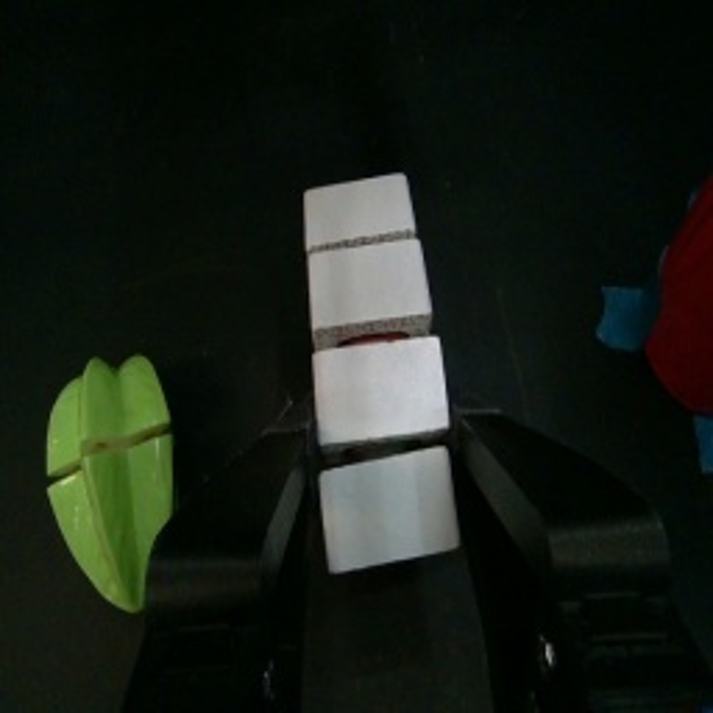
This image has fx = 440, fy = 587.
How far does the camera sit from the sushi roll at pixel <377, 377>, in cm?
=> around 12.2cm
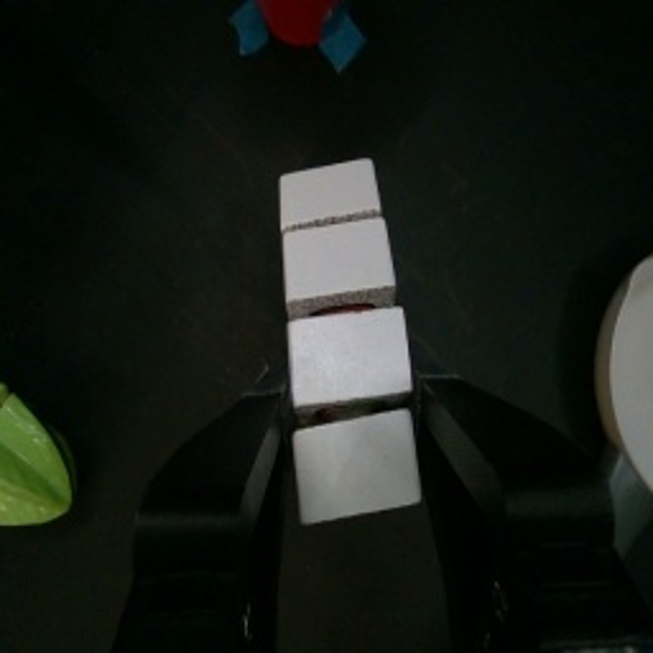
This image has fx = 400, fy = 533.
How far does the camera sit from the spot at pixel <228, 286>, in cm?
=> around 22.7cm
